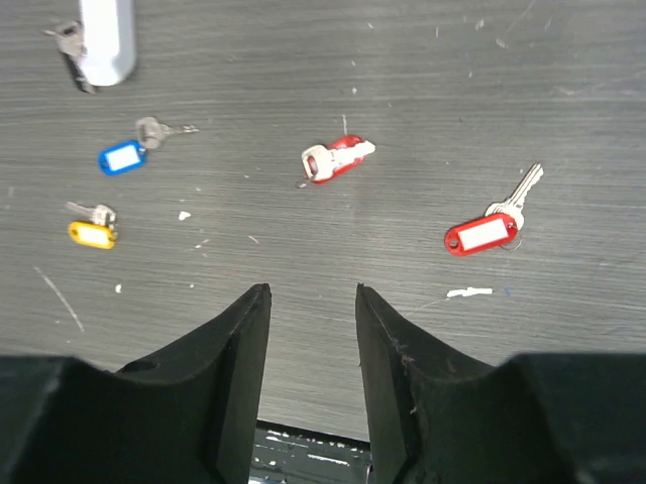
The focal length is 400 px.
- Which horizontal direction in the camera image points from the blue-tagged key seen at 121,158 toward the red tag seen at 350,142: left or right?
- right
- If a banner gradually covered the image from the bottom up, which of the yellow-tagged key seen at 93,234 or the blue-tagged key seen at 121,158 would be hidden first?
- the yellow-tagged key
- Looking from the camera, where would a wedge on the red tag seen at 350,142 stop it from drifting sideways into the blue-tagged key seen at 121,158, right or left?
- left
